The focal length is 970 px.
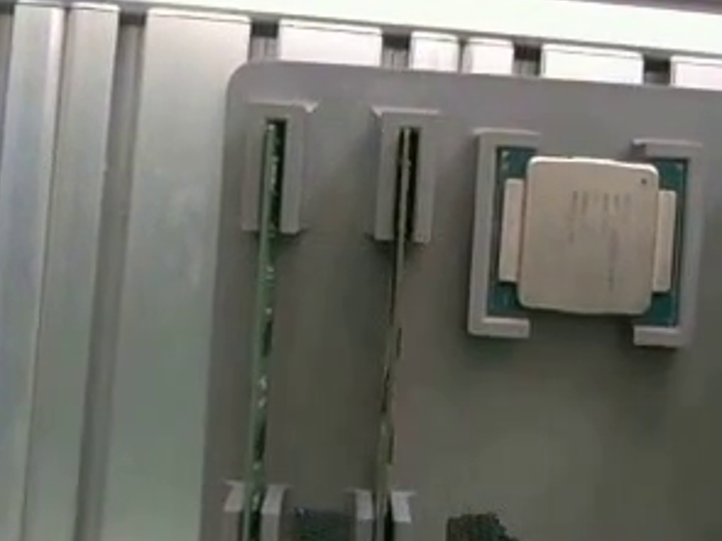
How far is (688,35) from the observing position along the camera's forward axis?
0.290m

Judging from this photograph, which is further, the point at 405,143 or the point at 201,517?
the point at 201,517

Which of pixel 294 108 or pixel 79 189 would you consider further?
pixel 79 189

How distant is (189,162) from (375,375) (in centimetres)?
8.3

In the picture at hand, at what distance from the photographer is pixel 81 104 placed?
284mm

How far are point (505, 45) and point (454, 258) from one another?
0.067m

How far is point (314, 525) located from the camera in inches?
5.90

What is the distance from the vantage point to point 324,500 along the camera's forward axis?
0.942ft

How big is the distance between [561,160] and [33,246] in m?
0.157

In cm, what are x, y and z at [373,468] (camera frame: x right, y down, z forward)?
(0.3, 5.7, 28.7)

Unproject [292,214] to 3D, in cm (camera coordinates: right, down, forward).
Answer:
(-1.9, -1.5, 26.0)

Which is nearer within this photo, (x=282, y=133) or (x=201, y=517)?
(x=282, y=133)

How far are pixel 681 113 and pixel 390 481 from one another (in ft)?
0.455

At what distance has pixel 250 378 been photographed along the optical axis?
0.286 m

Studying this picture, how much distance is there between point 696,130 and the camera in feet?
0.937

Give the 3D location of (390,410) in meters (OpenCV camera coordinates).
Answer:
(0.008, 0.038, 0.272)

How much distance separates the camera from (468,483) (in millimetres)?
289

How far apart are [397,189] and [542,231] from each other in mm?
43

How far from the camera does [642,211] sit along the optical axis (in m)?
0.272

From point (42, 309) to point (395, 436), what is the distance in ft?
0.364

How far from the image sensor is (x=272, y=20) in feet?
0.941
